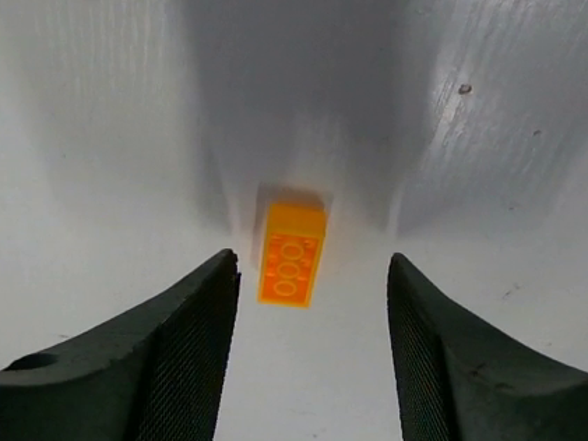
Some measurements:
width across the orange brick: 0.016 meters
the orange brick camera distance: 0.153 meters
